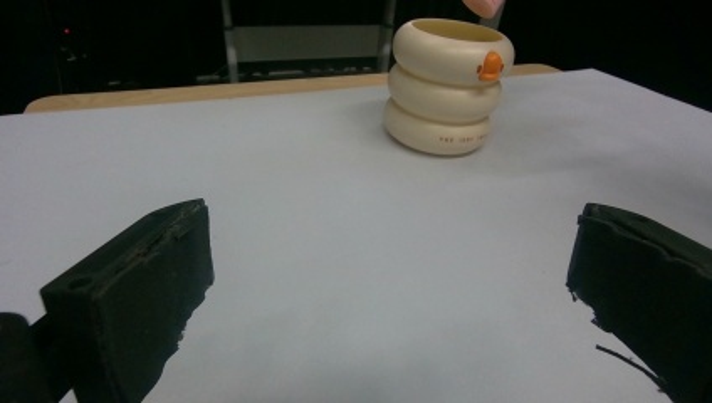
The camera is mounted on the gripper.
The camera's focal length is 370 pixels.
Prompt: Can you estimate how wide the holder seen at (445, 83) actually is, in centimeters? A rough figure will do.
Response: 10 cm.

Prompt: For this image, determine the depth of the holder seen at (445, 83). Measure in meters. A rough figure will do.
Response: 0.29 m.

